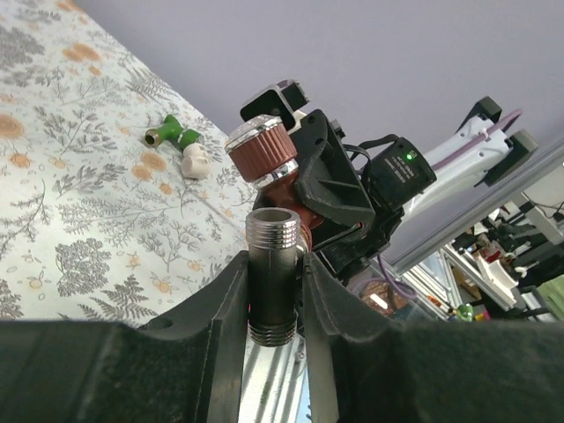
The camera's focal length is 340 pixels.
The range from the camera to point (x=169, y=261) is 42 centimetres.
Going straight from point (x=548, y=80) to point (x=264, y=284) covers 76 centimetres.
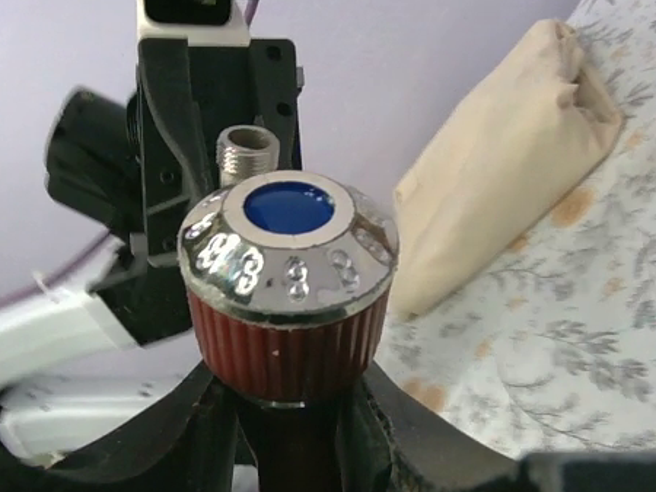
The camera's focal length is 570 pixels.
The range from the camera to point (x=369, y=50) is 72 centimetres.
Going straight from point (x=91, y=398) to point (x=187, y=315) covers 16 centimetres.
